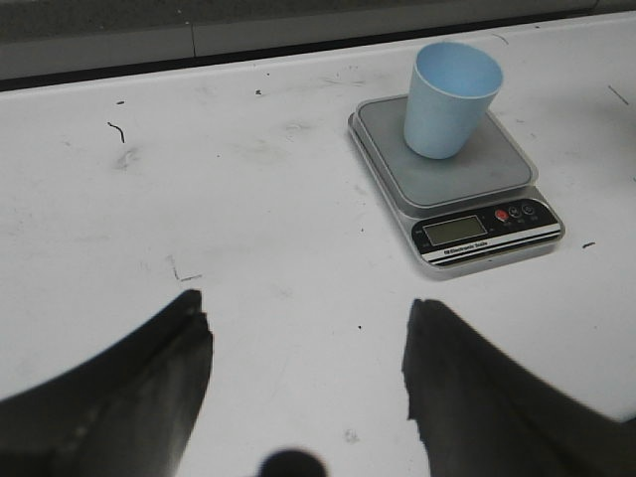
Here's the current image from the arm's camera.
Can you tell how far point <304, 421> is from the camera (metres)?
~0.341 metres
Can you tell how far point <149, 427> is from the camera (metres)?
~0.083 metres
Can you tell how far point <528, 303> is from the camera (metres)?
~0.416 metres
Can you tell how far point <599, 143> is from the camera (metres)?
~0.553 metres
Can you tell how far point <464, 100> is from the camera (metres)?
~0.389 metres
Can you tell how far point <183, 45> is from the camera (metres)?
~0.556 metres
